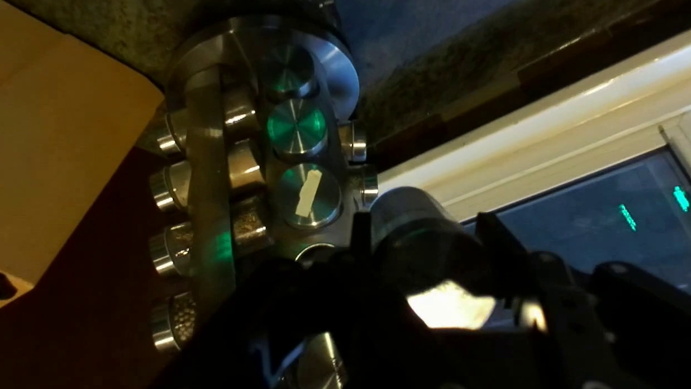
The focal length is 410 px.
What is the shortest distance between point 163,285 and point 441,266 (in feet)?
0.823

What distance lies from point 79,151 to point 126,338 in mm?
185

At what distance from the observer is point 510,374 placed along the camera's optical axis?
0.273ft

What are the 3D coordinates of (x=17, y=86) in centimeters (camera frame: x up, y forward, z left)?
(7.5, 28.8, 23.0)

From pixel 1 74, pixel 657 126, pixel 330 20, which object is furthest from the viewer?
pixel 657 126

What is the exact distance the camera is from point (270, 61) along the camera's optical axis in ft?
1.114

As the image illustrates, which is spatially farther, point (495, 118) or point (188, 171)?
point (495, 118)

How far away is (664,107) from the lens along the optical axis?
0.415 metres

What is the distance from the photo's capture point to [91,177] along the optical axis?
0.298 m

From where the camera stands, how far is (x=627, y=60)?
1.309 ft

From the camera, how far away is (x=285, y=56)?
0.339 meters

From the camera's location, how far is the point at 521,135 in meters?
0.456

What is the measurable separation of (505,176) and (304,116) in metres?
0.288

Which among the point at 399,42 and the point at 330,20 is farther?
the point at 399,42

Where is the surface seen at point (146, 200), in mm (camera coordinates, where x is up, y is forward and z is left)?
(-6, 442, 214)

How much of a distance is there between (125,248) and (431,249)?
1.205ft

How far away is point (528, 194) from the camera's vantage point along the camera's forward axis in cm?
48.0

